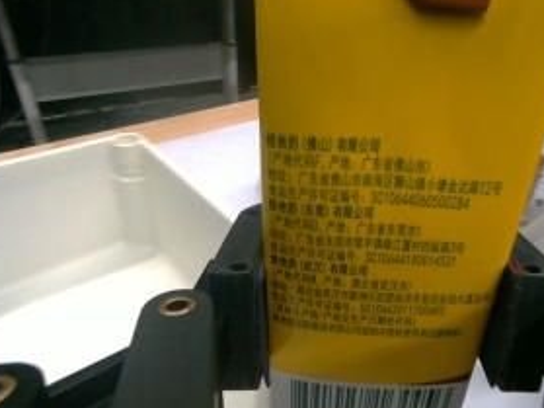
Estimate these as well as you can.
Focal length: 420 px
Relative to the spot at (x=394, y=174), how far back does the spot at (x=244, y=65) sit? Give it in inches. Answer in a sentence.
I'd say 75.3 inches.
Relative to the spot at (x=277, y=207), how far back does the spot at (x=221, y=211) sit? Give it in inches. Answer in a sentence.
I'd say 5.8 inches.
Relative to the spot at (x=330, y=358), how far back does the spot at (x=178, y=43) sit? Give it in inches. Answer in a sentence.
I'd say 69.3 inches.
Is the spot at (x=145, y=55) nearer than 31 inches to the camera or not?
no
how far is it the spot at (x=330, y=358) to the spot at (x=244, y=65)
Give it in inches. Tell me briefly.
Just about 79.4 inches.
Estimate, in the real 3D scene, the distance from the spot at (x=178, y=43) to the spot at (x=221, y=211). Give it in inches. Answer in a sentence.
I'd say 70.6 inches.
